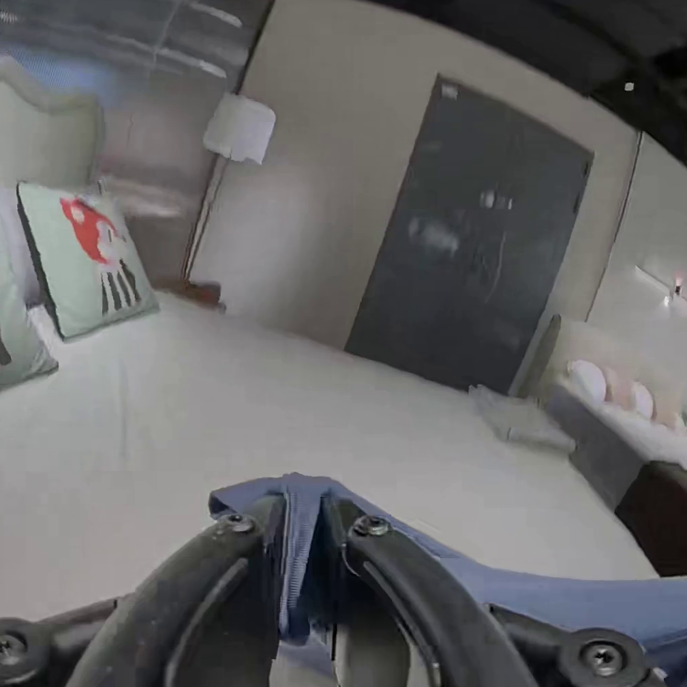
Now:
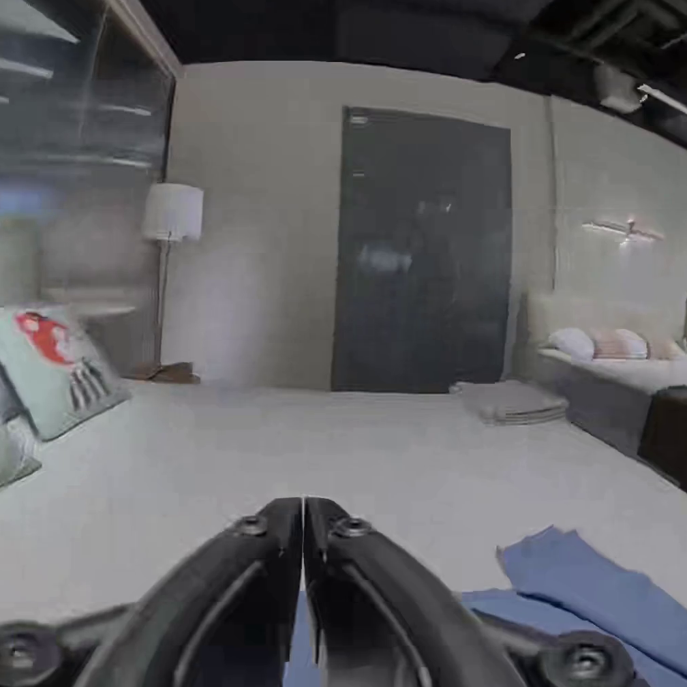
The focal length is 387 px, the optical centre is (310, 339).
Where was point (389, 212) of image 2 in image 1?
[453, 192]
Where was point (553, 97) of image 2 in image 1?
[644, 136]
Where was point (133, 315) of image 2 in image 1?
[176, 221]
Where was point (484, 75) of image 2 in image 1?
[587, 91]
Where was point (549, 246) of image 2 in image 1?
[594, 277]
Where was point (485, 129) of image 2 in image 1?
[570, 144]
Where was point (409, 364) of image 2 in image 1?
[426, 345]
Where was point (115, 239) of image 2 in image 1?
[175, 141]
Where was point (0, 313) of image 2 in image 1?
[46, 193]
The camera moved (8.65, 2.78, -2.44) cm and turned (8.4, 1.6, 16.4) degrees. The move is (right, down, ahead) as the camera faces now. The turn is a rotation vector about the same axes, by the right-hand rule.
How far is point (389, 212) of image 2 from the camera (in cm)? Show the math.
Match in image 1: (453, 192)
Lens distortion: too large to triangulate
Depth by eye ≈ 284.9 cm
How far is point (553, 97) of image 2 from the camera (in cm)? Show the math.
Match in image 1: (644, 136)
Lens distortion: too large to triangulate
Depth by eye ≈ 264.4 cm
